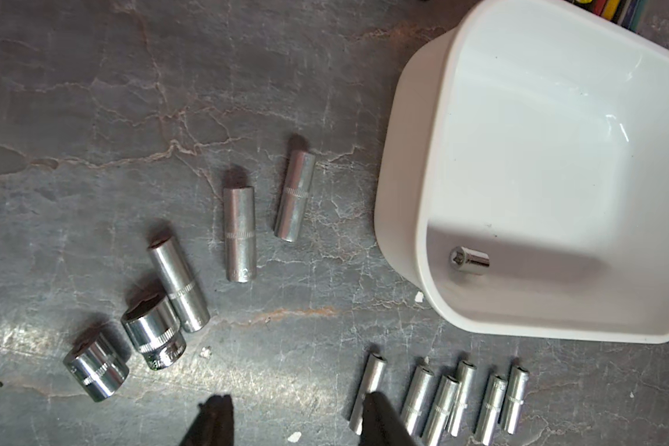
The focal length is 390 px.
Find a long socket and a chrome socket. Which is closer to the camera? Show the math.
Long socket: pixel (375, 364), depth ≈ 25.2 cm
Chrome socket: pixel (189, 303), depth ≈ 20.6 cm
Compare the depths: 20.6 < 25.2
Closer: chrome socket
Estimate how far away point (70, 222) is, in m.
0.20
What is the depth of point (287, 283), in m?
0.24
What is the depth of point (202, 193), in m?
0.22
